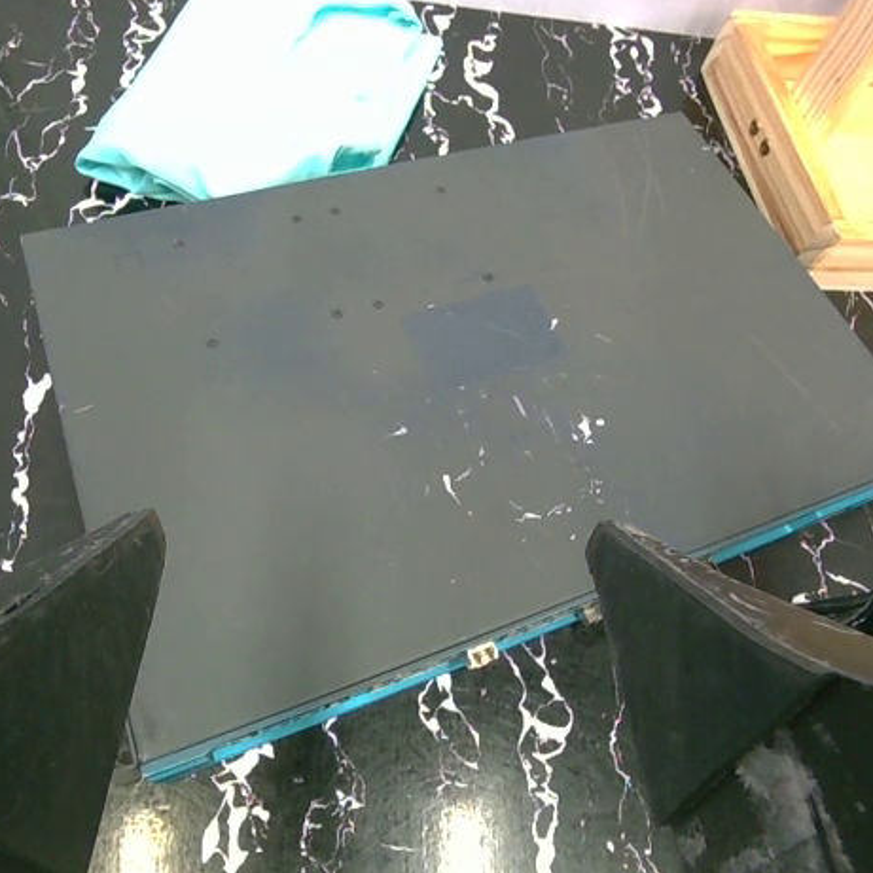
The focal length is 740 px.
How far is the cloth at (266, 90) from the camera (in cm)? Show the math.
True size ≈ 20.6 cm
Edges: (127, 90), (421, 90)
Apparent size = 421 − 127 = 294 px
Distance from the camera = focal length × true size / apparent size = 740 × 20.6 / 294 = 51.9 cm
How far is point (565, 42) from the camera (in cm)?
60.9
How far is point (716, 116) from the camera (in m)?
0.587
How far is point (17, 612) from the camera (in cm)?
9.1
